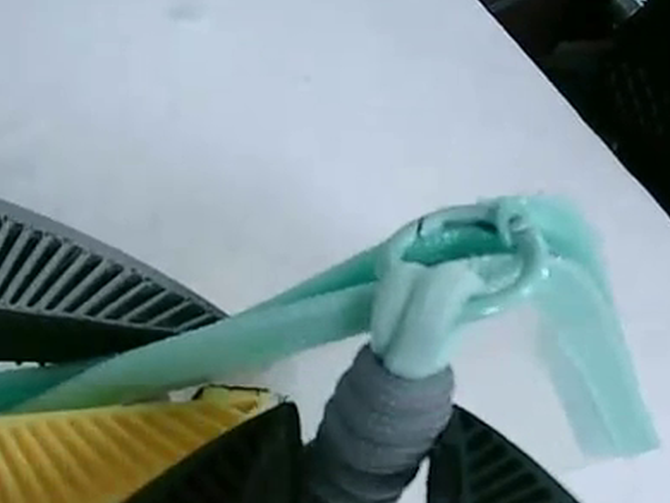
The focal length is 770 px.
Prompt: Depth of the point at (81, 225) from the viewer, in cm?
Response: approx. 33.7 centimetres

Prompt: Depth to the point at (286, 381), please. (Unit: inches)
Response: approx. 13.0 inches

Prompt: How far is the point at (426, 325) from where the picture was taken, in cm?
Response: approx. 11.2 centimetres

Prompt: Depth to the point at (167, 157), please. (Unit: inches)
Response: approx. 14.5 inches

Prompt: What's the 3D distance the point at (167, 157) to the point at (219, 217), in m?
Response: approx. 0.038 metres

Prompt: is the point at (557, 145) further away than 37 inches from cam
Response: no

